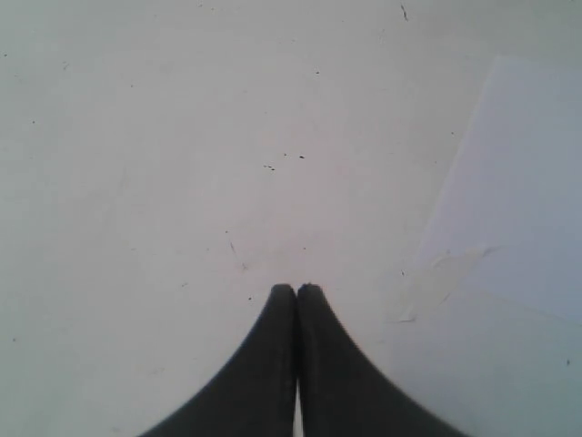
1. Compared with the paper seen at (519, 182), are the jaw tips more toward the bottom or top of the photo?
The jaw tips are nearer the bottom of the photo than the paper seen at (519, 182).
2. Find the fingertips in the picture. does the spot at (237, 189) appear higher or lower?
The spot at (237, 189) is higher in the picture.
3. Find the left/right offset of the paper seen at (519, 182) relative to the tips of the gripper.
Estimate: 144 millimetres to the right.
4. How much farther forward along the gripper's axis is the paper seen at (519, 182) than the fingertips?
Still 169 millimetres.
